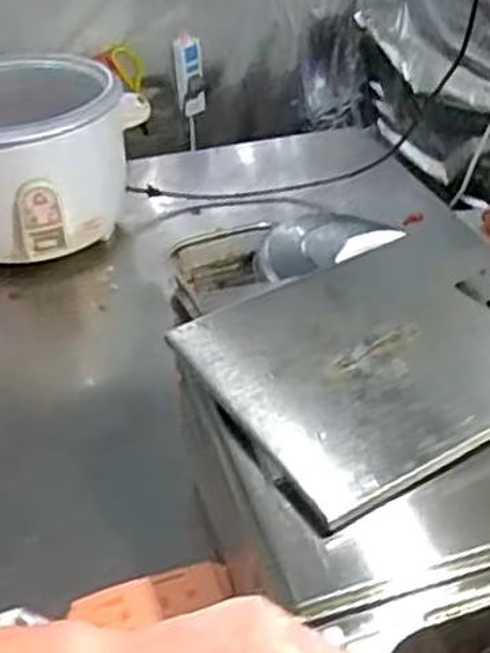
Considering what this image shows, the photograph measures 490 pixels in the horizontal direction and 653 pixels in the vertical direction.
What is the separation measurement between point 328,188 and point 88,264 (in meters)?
0.403

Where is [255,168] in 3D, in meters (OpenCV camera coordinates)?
(0.019, -0.297, 1.602)

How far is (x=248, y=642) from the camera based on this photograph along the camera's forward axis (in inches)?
14.71

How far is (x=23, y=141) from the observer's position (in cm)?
111.5

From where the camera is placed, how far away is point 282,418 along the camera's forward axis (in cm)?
72.2

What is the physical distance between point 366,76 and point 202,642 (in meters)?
1.496

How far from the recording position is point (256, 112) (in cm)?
175.8

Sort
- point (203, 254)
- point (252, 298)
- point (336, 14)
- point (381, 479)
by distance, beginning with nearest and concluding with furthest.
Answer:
1. point (381, 479)
2. point (252, 298)
3. point (203, 254)
4. point (336, 14)

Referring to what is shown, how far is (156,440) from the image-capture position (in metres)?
1.320

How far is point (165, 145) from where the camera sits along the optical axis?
168.2 cm

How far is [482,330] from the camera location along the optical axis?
2.574 ft

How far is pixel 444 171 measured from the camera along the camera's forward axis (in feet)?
5.058

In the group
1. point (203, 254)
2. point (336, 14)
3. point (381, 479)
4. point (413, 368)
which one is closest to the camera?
point (381, 479)

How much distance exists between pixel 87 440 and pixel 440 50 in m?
0.851

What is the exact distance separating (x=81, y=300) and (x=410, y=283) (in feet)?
1.924

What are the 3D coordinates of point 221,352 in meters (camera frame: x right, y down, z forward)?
(-0.021, 0.023, 0.784)

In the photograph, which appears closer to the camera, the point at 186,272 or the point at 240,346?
the point at 240,346

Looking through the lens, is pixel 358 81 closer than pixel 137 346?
No

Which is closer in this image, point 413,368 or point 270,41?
point 413,368

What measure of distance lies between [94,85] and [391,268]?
670 millimetres

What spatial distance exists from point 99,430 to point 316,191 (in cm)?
51.3

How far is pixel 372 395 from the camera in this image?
0.729 metres

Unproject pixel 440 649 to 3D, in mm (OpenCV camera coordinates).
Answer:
(138, 227, 620)
